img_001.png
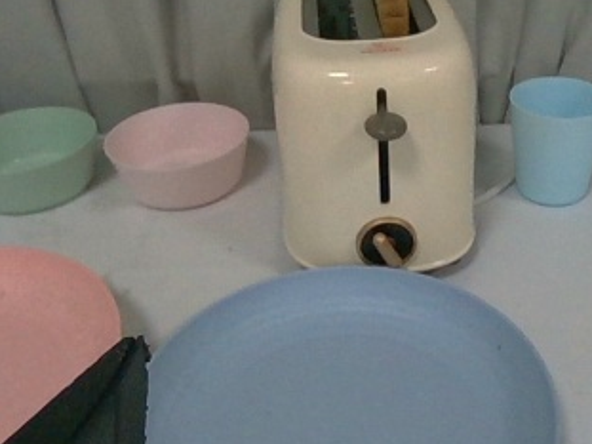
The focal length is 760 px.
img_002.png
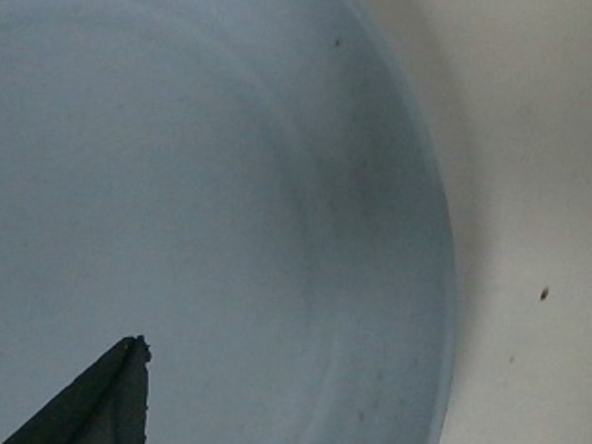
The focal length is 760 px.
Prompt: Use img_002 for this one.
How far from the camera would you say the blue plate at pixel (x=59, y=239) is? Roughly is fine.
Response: Somewhere near 8 in.

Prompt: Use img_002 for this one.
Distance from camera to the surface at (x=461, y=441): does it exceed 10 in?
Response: No

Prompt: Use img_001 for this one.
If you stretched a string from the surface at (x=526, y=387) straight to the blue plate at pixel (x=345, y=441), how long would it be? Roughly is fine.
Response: They're about 4 in apart.

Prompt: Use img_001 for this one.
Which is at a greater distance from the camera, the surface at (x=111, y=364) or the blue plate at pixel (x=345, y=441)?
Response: The blue plate at pixel (x=345, y=441) is farther.

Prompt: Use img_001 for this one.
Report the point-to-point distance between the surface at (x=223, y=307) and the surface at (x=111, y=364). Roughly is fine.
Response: Somewhere around 15 in.

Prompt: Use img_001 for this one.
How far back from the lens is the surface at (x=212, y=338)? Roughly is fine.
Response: Roughly 18 in from the viewpoint.

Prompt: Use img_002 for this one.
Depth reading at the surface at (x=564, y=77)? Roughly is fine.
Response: Depth: 7 in.

